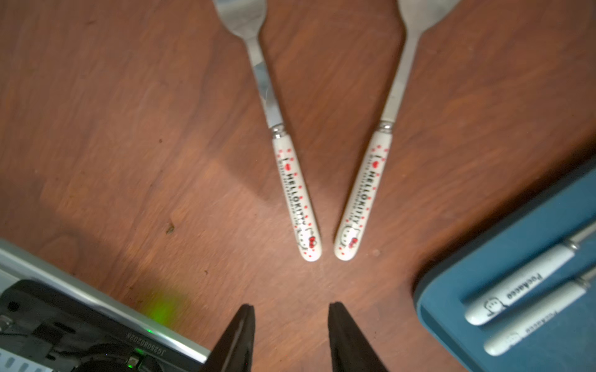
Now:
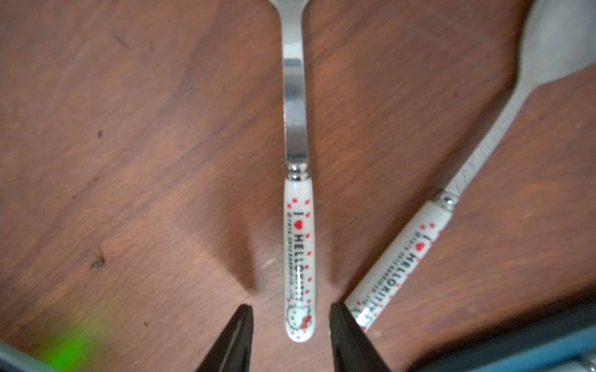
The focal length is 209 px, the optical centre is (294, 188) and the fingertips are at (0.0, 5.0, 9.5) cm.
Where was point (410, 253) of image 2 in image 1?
[370, 171]
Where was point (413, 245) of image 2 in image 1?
[370, 165]
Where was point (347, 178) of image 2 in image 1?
[315, 130]
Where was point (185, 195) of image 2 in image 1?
[215, 168]
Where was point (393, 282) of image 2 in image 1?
[365, 196]
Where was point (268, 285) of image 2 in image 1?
[282, 224]
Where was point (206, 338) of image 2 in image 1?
[248, 277]
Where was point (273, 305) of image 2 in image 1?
[289, 240]
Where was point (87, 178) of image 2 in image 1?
[157, 171]
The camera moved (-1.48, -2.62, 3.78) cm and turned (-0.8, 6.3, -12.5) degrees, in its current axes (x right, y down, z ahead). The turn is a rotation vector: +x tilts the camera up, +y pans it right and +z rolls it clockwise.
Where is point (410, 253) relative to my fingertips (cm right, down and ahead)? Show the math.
Same point in image 1: (370, 171)
Lens distortion: small
Without the rotation = (370, 171) rotated by (0.8, -6.3, 12.5) degrees = (347, 183)
Shift in y = 183 - 253 = -70 px
Pixels from centre = 183 - 188 = -5 px
Depth = (focal length · move down - pixels from centre · move ahead) / shift = (209 · (-2.62) - (-5) · 3.78) / (-70) = (-547.58 - (-18.9)) / (-70) = -528.68 / (-70) = 7.6 cm
Right of the camera ≈ 4.2 cm
Down from the camera ≈ 2.2 cm
Offset = (right, down, depth) - fingertips = (4.2, 2.2, 7.6) - (0.0, 5.0, 9.5) = (4.2, -2.8, -1.9) cm
Between the fingers? no
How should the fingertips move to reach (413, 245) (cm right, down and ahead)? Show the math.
Same point in image 1: (370, 165)
Lens distortion: small
Without the rotation = (370, 165) rotated by (0.8, -6.3, 12.5) degrees = (348, 177)
Shift in y = 177 - 245 = -68 px
Pixels from centre = 177 - 188 = -11 px
Depth = (focal length · move down - pixels from centre · move ahead) / shift = (209 · (-2.62) - (-11) · 3.78) / (-68) = (-547.58 - (-41.58)) / (-68) = -506 / (-68) = 7.4 cm
Right of the camera = (x - centre x) · depth / focal length = (413 - 294) · 7.4 / 209 = 4.2 cm
Down from the camera = (y - centre y) · depth / focal length = (245 - 188) · 7.4 / 209 = 2.0 cm
Offset = (right, down, depth) - fingertips = (4.2, 2.0, 7.4) - (0.0, 5.0, 9.5) = (4.2, -3.0, -2.1) cm
Between the fingers? no
